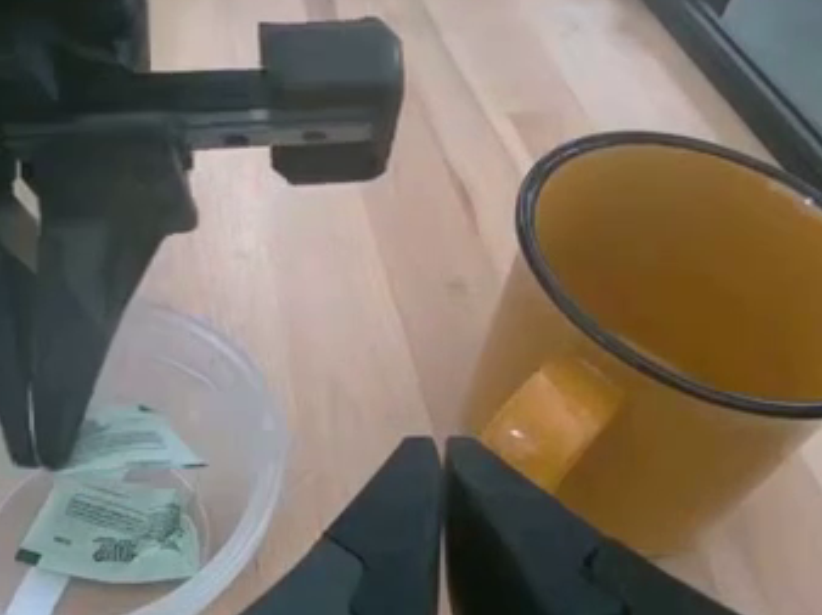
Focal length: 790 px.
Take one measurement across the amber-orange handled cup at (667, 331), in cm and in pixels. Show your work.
Physical size ≈ 9.0 cm
Edge pixels: (516, 220), (808, 434)
Size in pixels = √((808 − 516)² + (434 − 220)²) = 362 px
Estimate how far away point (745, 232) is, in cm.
25.9
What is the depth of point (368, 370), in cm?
29.6
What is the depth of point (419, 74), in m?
0.439
